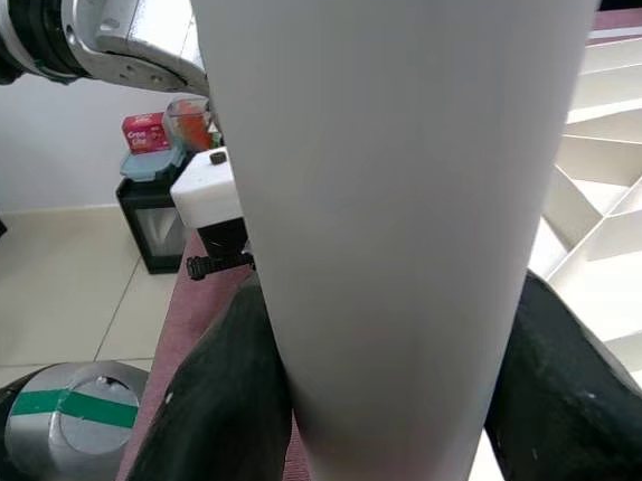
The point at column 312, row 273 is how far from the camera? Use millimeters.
55mm

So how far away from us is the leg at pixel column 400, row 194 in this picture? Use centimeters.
5.1cm

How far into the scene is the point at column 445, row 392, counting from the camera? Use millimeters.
60mm

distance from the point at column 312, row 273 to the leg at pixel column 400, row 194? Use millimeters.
14mm

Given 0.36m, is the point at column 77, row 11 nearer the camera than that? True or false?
true

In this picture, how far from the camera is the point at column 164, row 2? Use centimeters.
21.1cm

